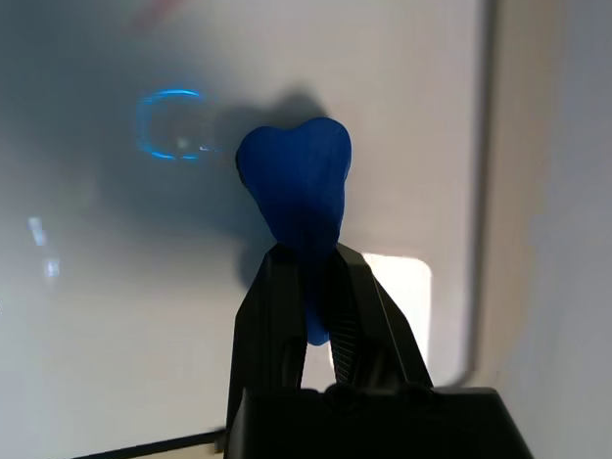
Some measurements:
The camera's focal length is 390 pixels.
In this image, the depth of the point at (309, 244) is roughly 5 inches.
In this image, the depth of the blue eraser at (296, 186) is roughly 5 inches.
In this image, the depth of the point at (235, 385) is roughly 3 inches.
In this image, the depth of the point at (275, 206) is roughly 5 inches.
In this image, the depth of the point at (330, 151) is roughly 5 inches.
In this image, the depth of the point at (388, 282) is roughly 8 inches.
